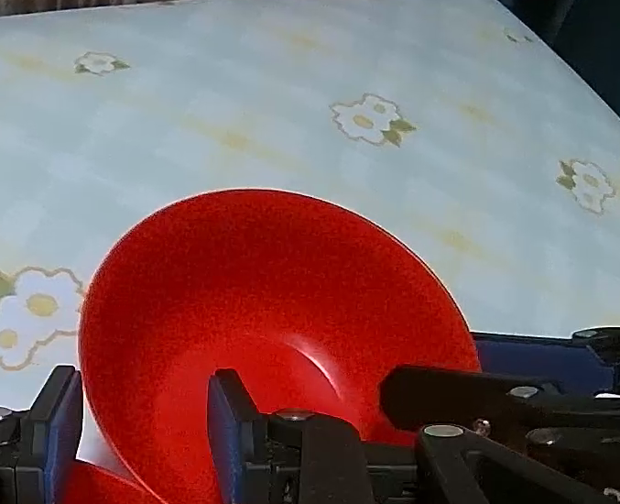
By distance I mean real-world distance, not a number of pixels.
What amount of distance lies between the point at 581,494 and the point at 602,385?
0.122 m

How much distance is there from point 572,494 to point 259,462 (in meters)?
0.050

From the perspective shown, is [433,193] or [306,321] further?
[433,193]

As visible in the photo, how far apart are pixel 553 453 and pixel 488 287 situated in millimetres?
159

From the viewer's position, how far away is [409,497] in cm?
9.8

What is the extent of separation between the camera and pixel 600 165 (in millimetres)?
399

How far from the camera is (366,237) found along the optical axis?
214mm

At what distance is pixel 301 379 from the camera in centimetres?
21.9

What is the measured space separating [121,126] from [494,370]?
189 millimetres

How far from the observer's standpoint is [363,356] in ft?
0.718

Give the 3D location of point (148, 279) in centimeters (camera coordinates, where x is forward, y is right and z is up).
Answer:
(19.2, -4.5, -0.8)

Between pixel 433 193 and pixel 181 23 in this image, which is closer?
pixel 433 193

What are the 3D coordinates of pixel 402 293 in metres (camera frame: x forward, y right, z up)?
(0.212, 0.029, -0.013)

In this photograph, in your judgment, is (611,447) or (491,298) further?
(491,298)

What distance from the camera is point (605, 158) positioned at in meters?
0.407

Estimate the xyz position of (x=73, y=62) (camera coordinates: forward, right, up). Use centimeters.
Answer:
(31.4, -11.3, 9.3)

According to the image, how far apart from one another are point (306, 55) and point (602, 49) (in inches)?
11.46

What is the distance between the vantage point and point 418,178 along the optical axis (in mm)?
329

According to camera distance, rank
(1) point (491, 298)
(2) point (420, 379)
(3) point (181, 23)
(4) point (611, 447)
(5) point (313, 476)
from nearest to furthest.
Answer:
1. (5) point (313, 476)
2. (4) point (611, 447)
3. (2) point (420, 379)
4. (1) point (491, 298)
5. (3) point (181, 23)

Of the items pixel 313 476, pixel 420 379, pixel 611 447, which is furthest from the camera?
pixel 420 379

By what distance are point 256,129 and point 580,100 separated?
25.7cm

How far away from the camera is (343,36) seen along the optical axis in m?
0.403

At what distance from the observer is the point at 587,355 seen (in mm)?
194
